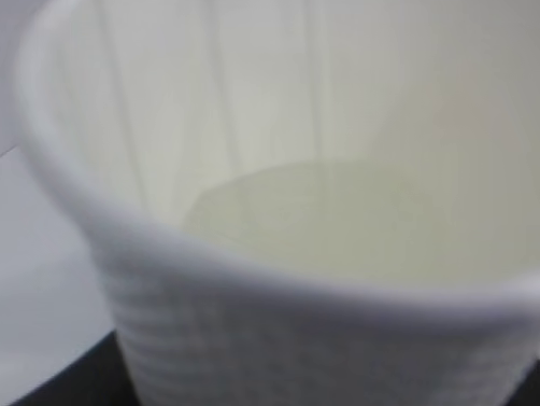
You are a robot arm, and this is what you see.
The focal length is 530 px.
Depth reading at point (19, 268)?
Options: 47.4cm | 33.1cm
47.4cm
Depth reading at point (22, 213)?
Options: 27.1cm | 107.3cm | 53.9cm | 213.8cm
53.9cm
Depth reading at point (13, 200)?
Options: 22.1cm | 35.2cm | 55.9cm
55.9cm
Depth reading at point (28, 195)?
Options: 29.3cm | 108.7cm | 56.4cm
56.4cm
Depth reading at point (38, 320)?
Options: 21.0cm | 10.4cm | 42.3cm
42.3cm
